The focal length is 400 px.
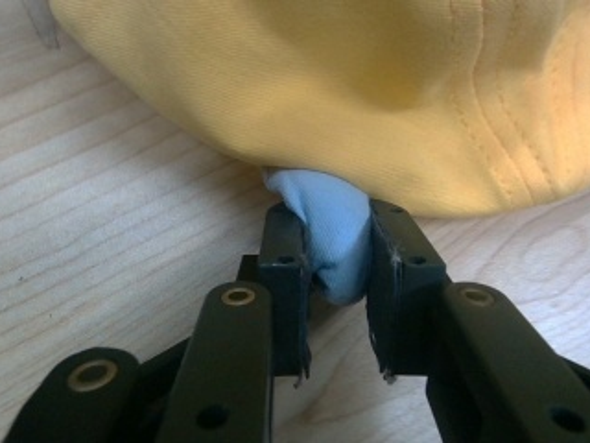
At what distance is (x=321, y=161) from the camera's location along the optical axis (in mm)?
90

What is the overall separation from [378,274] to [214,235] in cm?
5.6

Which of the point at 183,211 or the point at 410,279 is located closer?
the point at 410,279

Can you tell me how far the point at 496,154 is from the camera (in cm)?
10.8

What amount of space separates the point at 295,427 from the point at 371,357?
1.09 inches

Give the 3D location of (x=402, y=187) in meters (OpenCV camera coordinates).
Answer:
(0.025, -0.008, 0.094)

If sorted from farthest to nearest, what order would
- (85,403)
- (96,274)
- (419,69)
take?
(96,274), (419,69), (85,403)

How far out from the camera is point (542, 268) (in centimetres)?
12.2

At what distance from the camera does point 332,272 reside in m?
0.09

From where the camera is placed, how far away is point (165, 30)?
0.09 m

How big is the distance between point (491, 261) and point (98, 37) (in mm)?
124

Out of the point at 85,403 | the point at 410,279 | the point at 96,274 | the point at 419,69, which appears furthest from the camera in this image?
the point at 96,274

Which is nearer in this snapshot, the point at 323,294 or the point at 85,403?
the point at 85,403

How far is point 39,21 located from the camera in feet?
0.45

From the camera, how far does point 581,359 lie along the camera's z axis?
0.12 m

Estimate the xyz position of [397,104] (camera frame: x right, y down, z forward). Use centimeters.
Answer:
(2.7, -3.0, 10.4)

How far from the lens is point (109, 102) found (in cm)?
13.0

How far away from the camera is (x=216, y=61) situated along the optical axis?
3.63 inches

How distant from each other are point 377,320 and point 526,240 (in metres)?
0.07

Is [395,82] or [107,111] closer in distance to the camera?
[395,82]

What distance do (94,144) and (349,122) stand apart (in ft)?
0.26

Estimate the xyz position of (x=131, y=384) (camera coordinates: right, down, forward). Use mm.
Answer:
(-23, 23, 56)

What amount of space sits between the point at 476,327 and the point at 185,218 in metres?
0.09
